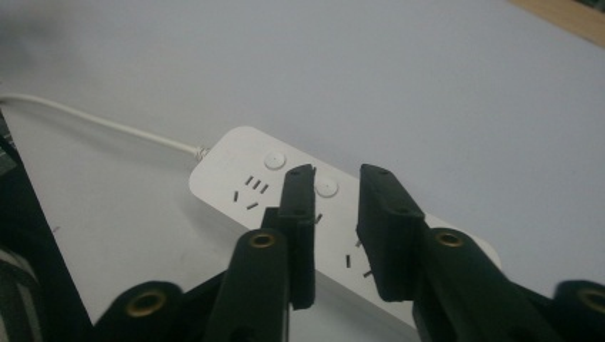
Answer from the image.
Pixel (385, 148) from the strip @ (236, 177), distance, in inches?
5.0 inches
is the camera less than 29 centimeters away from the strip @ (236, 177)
yep
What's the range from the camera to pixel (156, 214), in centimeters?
23.3 centimeters
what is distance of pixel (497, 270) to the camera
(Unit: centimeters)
6.2 centimeters
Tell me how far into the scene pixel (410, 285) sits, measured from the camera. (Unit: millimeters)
80 millimeters
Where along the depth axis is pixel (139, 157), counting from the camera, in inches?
10.2 inches
